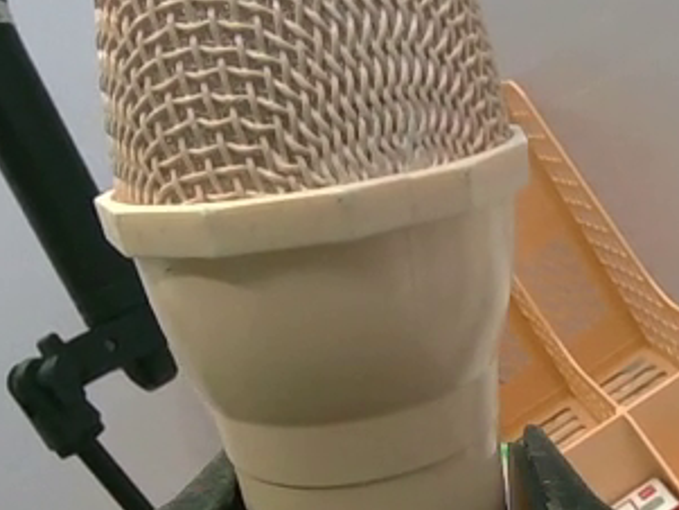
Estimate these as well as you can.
How far from pixel (276,168) is pixel (544,508) in cm? Tell me briefly. Answer: Around 5.3 cm.
what depth is pixel (454,377) at
Use cm. Tell me briefly. Answer: Roughly 8.9 cm from the viewpoint.
Give me the range from the camera to pixel (192,10). Use cm. Tell me briefly. Answer: Depth: 8.1 cm.
Is pixel (544,508) nearer to the point the photo was taken from than pixel (276,168)? Return a boolean. Answer: false
Depth to pixel (551,470), please. Use cm. Tell me briefly. Answer: About 11.3 cm.
How far is pixel (285,447) from where the picture was taken in cm? Tell me briefly. Answer: Around 9.1 cm.
